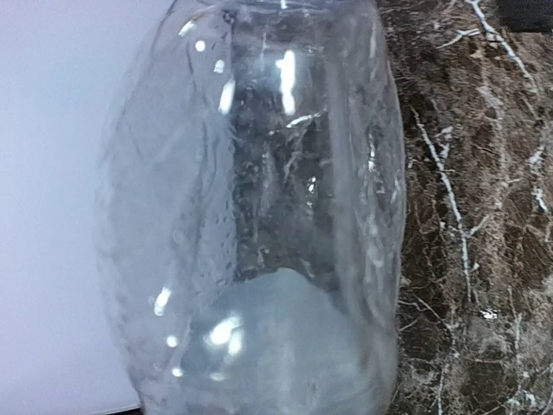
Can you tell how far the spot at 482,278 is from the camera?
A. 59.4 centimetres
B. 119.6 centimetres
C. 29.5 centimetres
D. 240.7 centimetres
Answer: C.
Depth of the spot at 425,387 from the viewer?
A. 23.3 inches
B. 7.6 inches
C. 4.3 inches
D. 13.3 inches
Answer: D.
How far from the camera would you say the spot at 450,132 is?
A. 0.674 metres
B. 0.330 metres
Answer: B.
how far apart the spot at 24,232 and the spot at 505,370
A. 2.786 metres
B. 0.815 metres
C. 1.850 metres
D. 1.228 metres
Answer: B.
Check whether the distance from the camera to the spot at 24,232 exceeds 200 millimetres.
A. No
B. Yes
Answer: B.
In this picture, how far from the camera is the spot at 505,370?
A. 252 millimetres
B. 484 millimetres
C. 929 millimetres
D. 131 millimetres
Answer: A.
